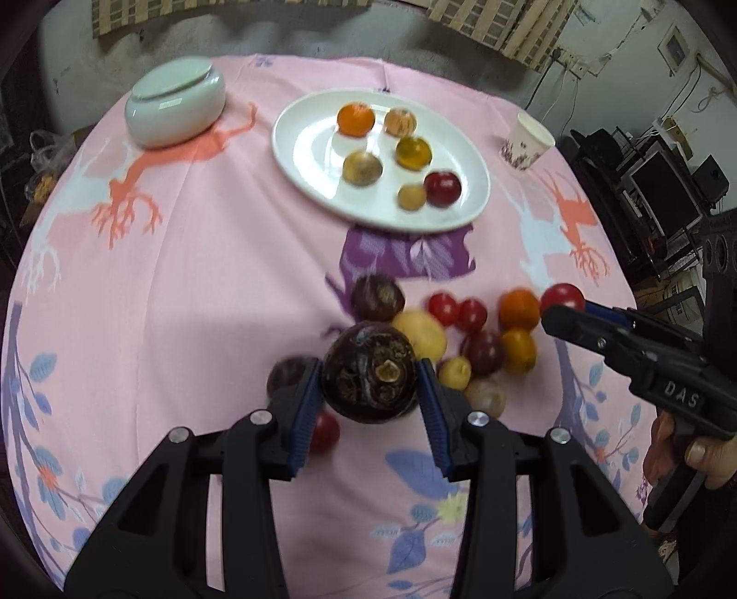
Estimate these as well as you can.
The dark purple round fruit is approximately 1.5 inches in width.
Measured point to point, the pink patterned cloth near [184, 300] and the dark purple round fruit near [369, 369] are 6.7 inches apart.
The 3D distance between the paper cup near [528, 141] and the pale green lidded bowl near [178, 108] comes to 18.1 inches.
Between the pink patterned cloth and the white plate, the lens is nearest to the pink patterned cloth.
